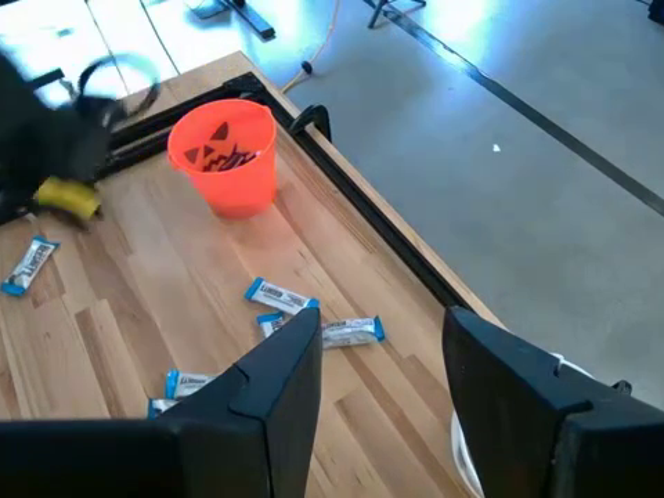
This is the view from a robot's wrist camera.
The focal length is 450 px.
The depth of the point at (404, 316) is 1.9 ft.
The point at (403, 46) is at a depth of 7.8 ft.
The range from the camera to the point at (306, 385) is 0.3 ft.
Comparing the point at (509, 36) and the point at (602, 340), the smaller distance from the camera belongs to the point at (602, 340).
Of the point at (549, 277) and the point at (504, 476), the one in front from the camera's view is the point at (504, 476).
